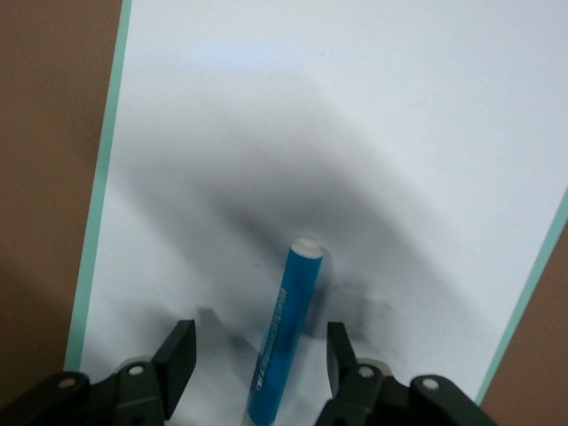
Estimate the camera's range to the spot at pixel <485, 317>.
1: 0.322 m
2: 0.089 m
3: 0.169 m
3
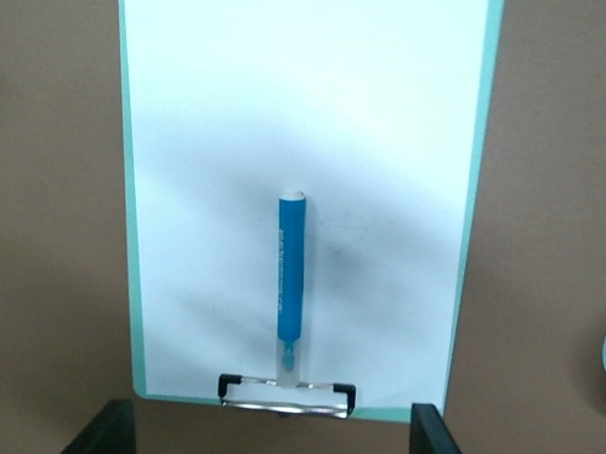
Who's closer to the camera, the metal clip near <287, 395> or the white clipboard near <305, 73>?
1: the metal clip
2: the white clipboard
2
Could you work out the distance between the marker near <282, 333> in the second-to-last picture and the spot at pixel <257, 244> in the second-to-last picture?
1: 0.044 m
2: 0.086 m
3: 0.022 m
1
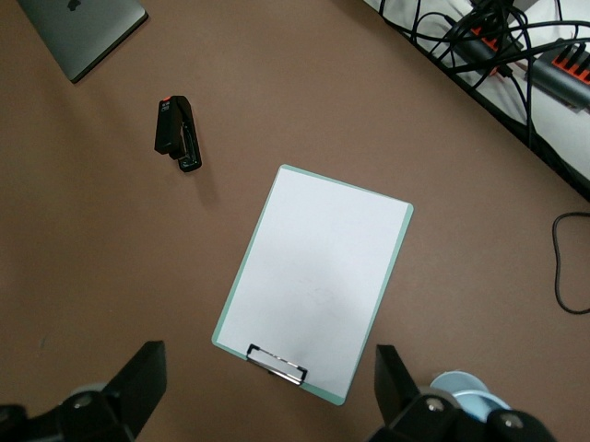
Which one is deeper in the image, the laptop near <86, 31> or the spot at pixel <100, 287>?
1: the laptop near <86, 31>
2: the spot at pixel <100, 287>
1
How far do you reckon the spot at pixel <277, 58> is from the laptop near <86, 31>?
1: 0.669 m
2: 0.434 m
2
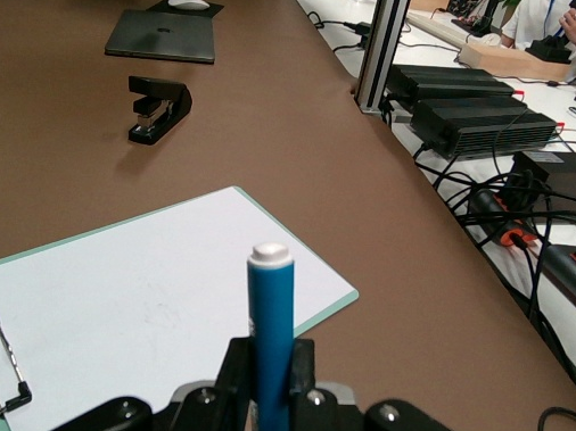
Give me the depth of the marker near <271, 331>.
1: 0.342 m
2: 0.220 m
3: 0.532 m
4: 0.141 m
4
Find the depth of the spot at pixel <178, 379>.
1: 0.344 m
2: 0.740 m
1
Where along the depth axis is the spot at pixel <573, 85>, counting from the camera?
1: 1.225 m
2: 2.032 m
1
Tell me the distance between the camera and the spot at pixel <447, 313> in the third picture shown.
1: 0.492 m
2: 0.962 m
1
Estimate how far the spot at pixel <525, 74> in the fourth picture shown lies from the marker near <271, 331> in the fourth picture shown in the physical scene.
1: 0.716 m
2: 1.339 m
2
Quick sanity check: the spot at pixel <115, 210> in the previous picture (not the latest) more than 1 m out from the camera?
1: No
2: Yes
1
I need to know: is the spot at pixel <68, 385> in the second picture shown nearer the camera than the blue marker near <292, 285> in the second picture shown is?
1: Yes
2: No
2
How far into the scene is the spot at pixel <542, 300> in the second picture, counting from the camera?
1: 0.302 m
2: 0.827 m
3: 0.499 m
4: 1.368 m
1
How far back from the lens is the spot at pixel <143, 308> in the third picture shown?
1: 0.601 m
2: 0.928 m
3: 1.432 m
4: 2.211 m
1
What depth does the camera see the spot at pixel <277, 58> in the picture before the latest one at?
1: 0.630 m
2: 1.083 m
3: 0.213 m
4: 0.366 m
1
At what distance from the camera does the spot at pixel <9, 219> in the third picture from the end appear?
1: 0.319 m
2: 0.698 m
1
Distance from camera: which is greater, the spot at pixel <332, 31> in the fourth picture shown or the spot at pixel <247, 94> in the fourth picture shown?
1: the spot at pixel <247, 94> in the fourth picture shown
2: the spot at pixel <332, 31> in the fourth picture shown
2
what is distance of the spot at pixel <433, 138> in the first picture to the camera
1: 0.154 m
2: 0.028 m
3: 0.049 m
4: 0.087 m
1
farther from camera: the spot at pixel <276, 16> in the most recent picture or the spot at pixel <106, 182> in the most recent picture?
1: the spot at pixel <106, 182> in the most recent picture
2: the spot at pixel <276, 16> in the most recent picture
2
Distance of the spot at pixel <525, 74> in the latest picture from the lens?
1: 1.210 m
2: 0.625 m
1
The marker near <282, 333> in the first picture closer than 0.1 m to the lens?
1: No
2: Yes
1
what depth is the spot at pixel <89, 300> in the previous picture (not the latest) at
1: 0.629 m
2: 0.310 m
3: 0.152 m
1
